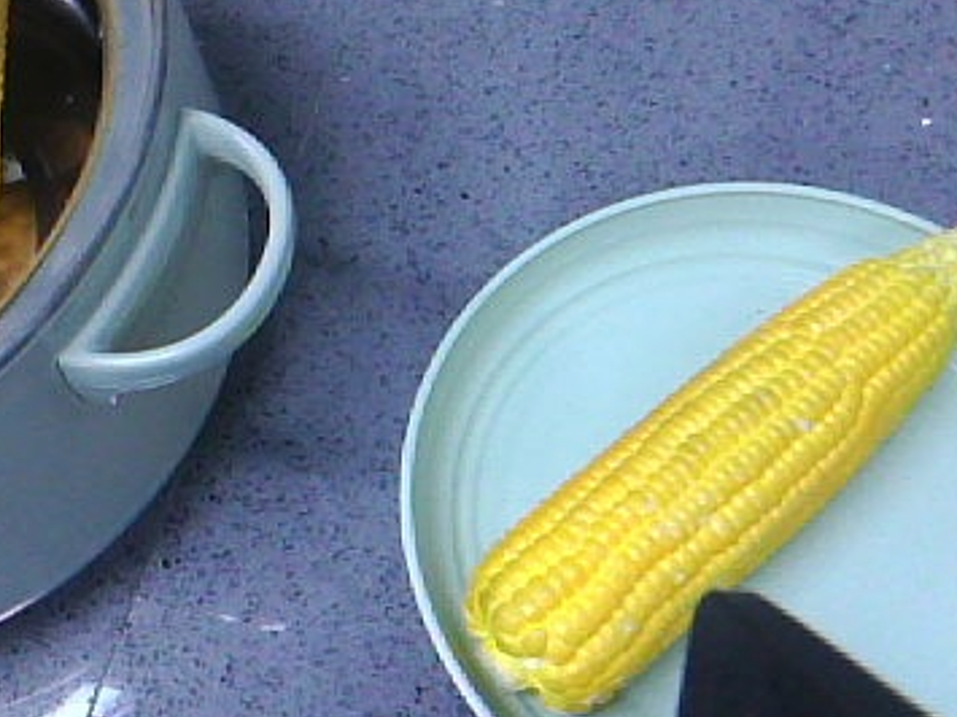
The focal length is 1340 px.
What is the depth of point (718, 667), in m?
0.11
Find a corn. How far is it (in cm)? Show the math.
Location: (594, 583)
Endpoints: (687, 382), (810, 519)
Span in the image = sqrt((810 - 687)**2 + (519 - 382)**2) = 184 px
Actual span ~ 4.6 cm
Depth = focal length * actual span / span in the image = 1340 * 4.6 / 184 = 33.5 cm
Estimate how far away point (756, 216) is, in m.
0.41
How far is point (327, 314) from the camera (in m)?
0.43
